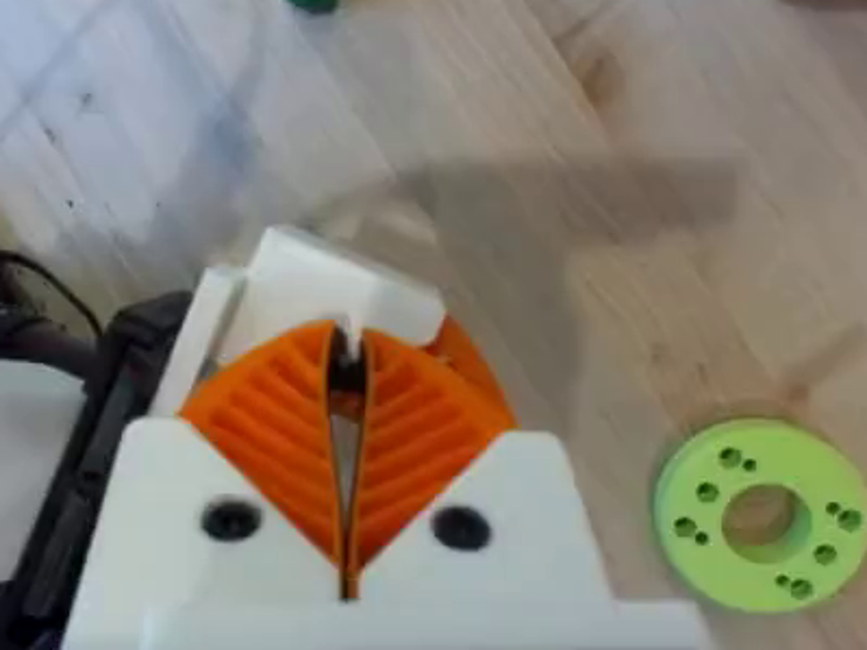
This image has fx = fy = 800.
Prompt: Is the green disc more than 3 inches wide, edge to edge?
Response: Yes.

